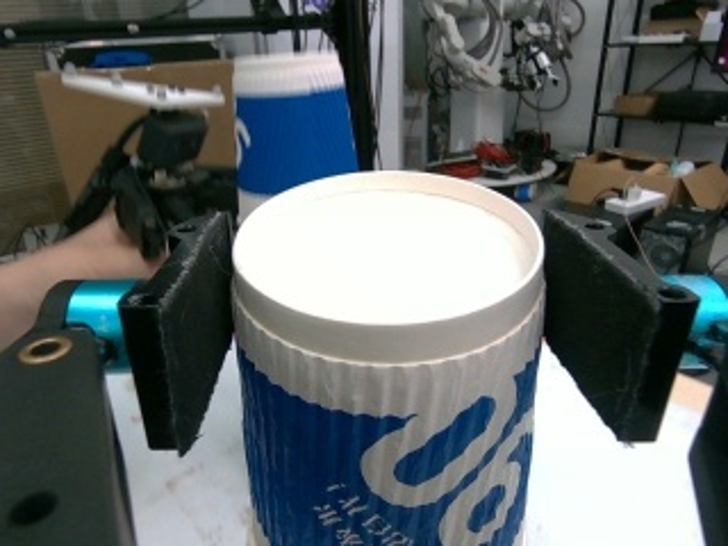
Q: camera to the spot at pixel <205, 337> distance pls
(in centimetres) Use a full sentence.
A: The z-distance from the camera to the spot at pixel <205, 337> is 8.7 cm.
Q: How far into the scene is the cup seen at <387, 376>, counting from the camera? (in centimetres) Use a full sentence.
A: Along the camera's viewing axis, the cup seen at <387, 376> is 7.5 cm out.
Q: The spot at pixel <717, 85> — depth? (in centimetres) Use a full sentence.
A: From where the picture was taken, the spot at pixel <717, 85> is about 283.1 cm away.
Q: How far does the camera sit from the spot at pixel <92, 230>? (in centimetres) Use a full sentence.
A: The photo places the spot at pixel <92, 230> at a depth of 30.9 cm.
